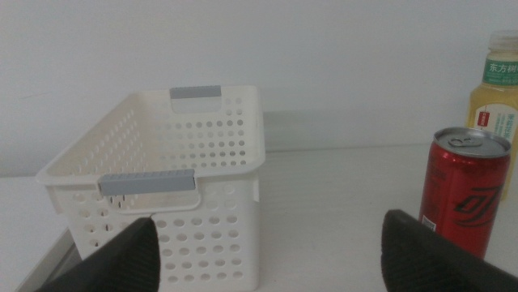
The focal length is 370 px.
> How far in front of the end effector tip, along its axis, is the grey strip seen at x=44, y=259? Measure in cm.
23.6 cm.
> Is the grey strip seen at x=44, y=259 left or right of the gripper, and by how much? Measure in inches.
9.5 in left.
